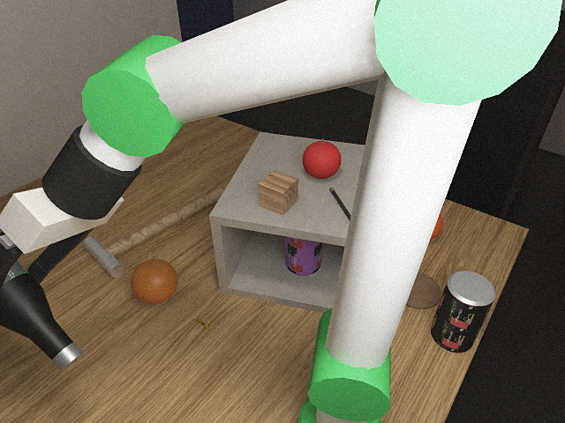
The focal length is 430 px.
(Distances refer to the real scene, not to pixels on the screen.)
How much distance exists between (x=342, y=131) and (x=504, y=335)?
1.575 meters

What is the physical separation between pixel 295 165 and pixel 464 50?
0.559 meters

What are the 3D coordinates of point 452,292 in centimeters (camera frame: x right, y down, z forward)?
(24.1, 11.4, 61.3)

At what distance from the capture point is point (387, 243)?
31.1 centimetres

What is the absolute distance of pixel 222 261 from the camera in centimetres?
71.3

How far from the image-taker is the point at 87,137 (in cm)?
39.6

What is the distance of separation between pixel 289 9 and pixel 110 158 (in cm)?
22.2

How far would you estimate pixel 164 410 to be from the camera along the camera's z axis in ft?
1.974

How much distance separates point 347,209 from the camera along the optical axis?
667 mm

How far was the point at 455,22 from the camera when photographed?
0.202m

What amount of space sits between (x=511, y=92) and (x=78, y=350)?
1448 millimetres

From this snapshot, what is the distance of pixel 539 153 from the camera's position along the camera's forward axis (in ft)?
8.300

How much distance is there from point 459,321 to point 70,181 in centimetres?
53.8

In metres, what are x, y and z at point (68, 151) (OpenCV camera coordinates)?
(-0.200, -0.057, 0.403)

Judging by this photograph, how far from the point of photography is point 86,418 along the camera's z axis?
59.3cm

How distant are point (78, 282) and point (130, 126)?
1.702 feet

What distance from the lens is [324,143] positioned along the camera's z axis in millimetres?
706

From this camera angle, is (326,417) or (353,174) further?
(353,174)

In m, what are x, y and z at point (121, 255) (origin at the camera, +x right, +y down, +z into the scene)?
(-0.314, 0.085, 0.840)
